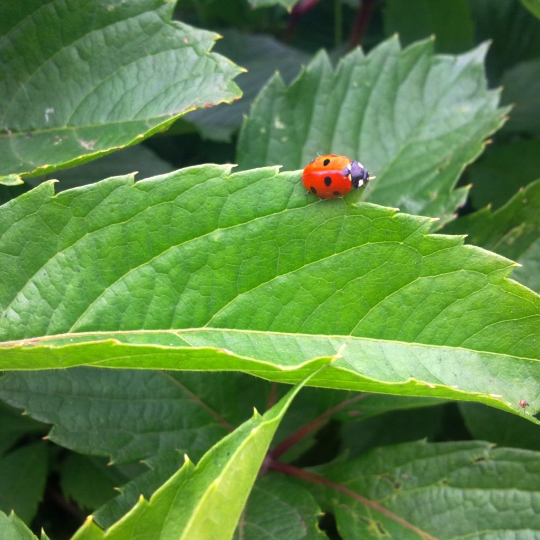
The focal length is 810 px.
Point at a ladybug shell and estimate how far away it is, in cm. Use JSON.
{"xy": [328, 176], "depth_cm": 8.5}
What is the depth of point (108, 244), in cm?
8.2
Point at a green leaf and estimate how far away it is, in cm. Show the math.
Location: (382, 122)
Opposite edges: (246, 119), (501, 124)
Apparent size = √((501 - 246)² + (124 - 119)²) = 255 px
Actual size ≈ 3.4 cm
Distance = focal length · actual size / apparent size = 810 · 3.4 / 255 = 10.8 cm
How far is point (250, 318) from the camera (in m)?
0.083
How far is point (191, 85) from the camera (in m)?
0.093
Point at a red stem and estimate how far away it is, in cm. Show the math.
Location: (312, 426)
Opposite edges: (270, 455), (365, 393)
Apparent size = √((365 - 270)² + (455 - 393)²) = 113 px
Actual size ≈ 1.4 cm
Distance = focal length · actual size / apparent size = 810 · 1.4 / 113 = 10.0 cm
